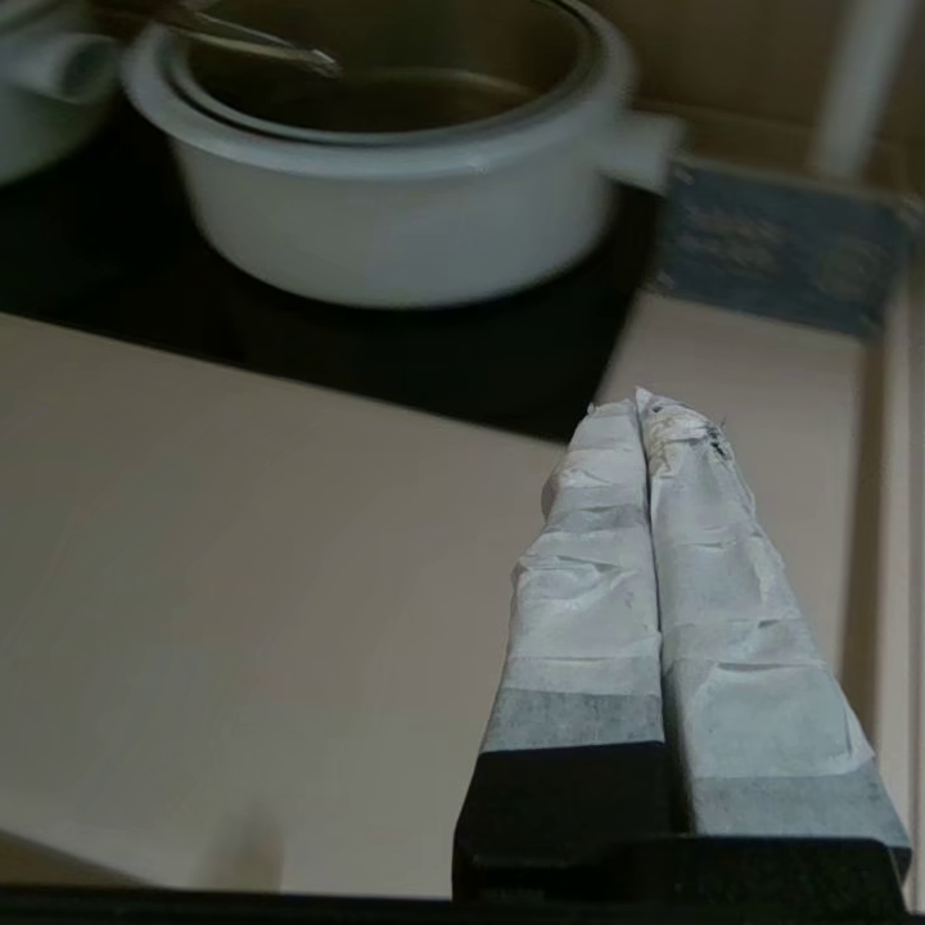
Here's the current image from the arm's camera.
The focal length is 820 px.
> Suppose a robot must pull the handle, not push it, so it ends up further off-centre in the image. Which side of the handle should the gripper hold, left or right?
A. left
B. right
B
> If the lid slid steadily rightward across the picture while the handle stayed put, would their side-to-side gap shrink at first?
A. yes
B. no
A
